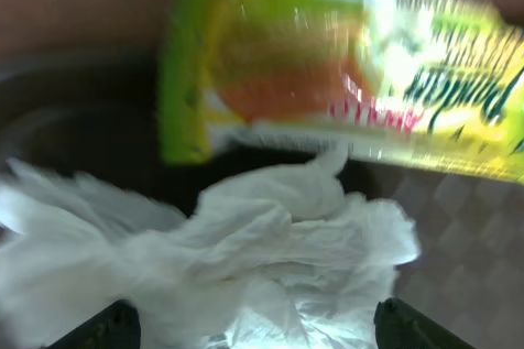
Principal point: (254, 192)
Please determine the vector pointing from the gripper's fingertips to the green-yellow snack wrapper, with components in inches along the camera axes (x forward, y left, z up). (0.6, -1.8, 2.7)
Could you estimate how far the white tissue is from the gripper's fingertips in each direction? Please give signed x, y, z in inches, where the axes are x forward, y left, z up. (0.1, 0.0, 0.4)
